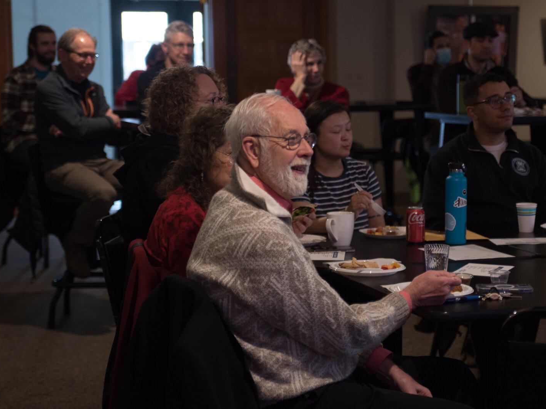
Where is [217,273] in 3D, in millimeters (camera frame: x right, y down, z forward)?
(-106, 131, 1283)

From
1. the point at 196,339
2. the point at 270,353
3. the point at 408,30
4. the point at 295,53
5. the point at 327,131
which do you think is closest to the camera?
the point at 196,339

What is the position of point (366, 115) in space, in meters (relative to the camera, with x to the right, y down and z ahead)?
(1.05, -0.99, 7.48)

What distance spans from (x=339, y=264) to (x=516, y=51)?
6.68 meters

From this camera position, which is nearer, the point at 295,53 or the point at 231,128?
the point at 231,128

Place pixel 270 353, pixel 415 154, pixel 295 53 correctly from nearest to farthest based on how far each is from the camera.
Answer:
pixel 270 353 → pixel 295 53 → pixel 415 154

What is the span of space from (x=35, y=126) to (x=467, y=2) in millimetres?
5029

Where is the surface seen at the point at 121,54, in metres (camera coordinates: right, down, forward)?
(-2.14, -2.12, 9.54)

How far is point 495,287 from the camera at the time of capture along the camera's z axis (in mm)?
1543

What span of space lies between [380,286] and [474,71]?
405 cm

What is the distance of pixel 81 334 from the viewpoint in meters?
3.42

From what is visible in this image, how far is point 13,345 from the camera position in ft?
10.8

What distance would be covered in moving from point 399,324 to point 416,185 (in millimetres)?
5072

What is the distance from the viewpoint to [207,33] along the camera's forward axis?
25.0ft

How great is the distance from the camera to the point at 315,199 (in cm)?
277

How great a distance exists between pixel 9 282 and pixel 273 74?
4.12 m

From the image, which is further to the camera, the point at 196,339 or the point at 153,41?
the point at 153,41

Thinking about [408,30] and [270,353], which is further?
[408,30]

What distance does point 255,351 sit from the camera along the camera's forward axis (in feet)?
4.23

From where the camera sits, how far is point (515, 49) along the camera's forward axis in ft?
25.1

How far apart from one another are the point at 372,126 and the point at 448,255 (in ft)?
19.6

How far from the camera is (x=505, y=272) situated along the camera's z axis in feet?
5.50

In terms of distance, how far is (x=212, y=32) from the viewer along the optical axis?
748 centimetres
